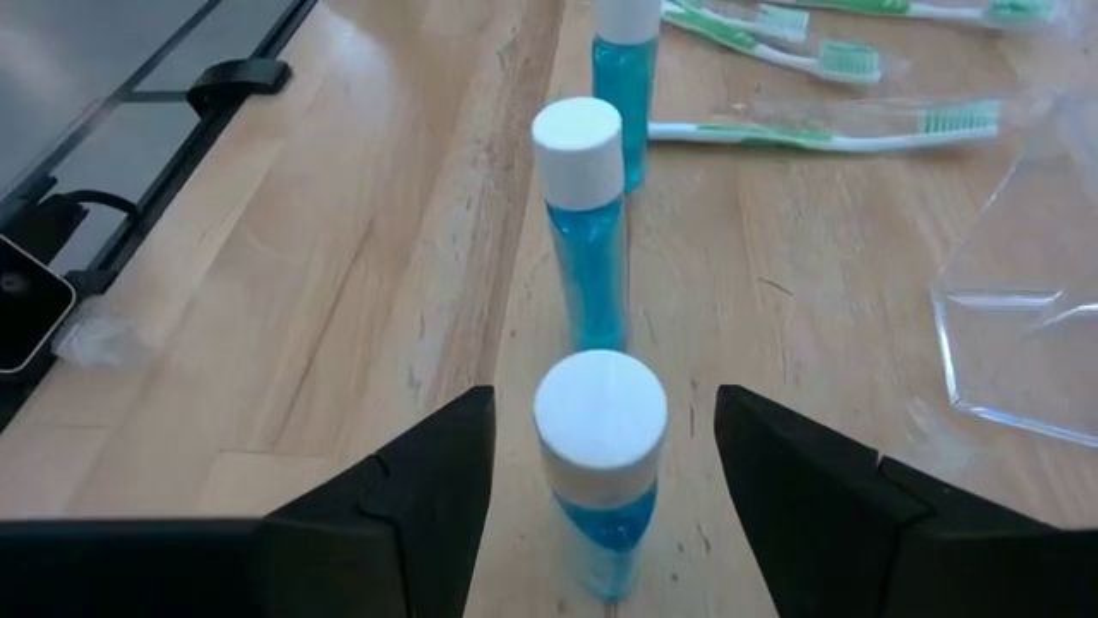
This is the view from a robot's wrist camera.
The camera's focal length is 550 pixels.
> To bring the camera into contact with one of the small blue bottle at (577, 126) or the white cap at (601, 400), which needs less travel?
the white cap
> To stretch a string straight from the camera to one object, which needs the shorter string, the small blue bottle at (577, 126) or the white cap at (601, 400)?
the white cap
